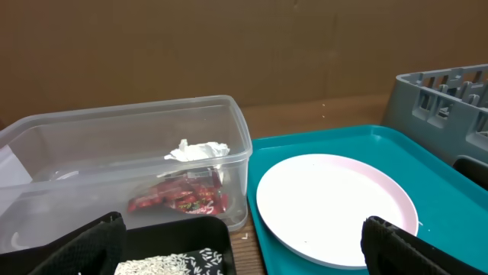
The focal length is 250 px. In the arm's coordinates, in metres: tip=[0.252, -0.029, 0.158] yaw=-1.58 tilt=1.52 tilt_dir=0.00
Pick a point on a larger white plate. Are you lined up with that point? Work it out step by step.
Larger white plate: pixel (322, 191)
Going straight down, the gripper lands: below the picture
Error right in the picture ≈ 0.101 m
Error up in the picture ≈ 0.194 m
Picture right, in the arm's axes = (cos(yaw), sin(yaw)) = (cos(-1.58), sin(-1.58)) = (-0.009, -1.000)
Picture up, in the arm's axes = (-sin(yaw), cos(yaw)) = (1.000, -0.009)
Move = error right × picture right + error up × picture up = 0.101 × (-0.009, -1.000) + 0.194 × (1.000, -0.009) = (0.193, -0.103) m
Goal = tip + move = (0.252, -0.029) + (0.193, -0.103) = (0.445, -0.132) m
Length of the move = √(0.193² + (-0.103)²) = 0.219 m
Lined up (within 0.02 m)? 0.219 ≥ 0.02, so no
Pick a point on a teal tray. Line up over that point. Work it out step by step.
Teal tray: pixel (450, 198)
Going straight down, the gripper lands: below the picture
Error right in the picture ≈ 0.269 m
Error up in the picture ≈ 0.181 m
Picture right, in the arm's axes = (cos(yaw), sin(yaw)) = (cos(-1.58), sin(-1.58)) = (-0.009, -1.000)
Picture up, in the arm's axes = (-sin(yaw), cos(yaw)) = (1.000, -0.009)
Move = error right × picture right + error up × picture up = 0.269 × (-0.009, -1.000) + 0.181 × (1.000, -0.009) = (0.179, -0.271) m
Goal = tip + move = (0.252, -0.029) + (0.179, -0.271) = (0.431, -0.300) m
Length of the move = √(0.179² + (-0.271)²) = 0.325 m
Lined up before moving (within 0.02 m)? 0.325 ≥ 0.02, so no
